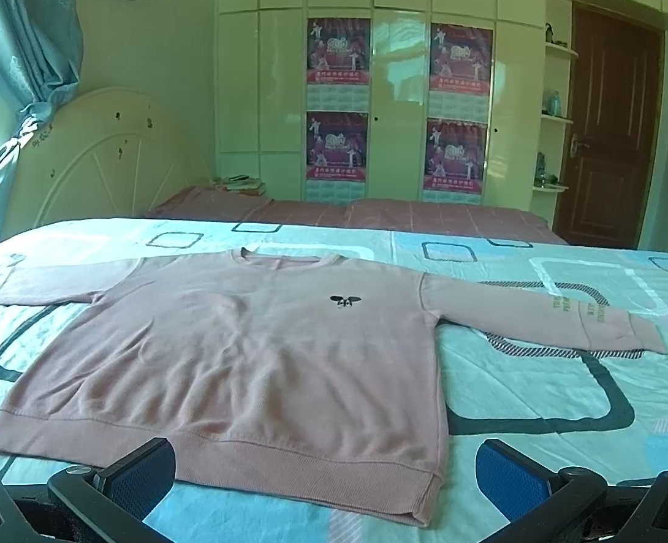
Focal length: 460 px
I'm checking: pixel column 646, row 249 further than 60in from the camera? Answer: yes
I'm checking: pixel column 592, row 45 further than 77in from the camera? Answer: yes
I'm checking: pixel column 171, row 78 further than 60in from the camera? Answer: yes
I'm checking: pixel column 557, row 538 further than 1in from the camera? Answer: yes
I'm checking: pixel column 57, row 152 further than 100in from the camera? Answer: no
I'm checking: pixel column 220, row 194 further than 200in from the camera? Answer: no
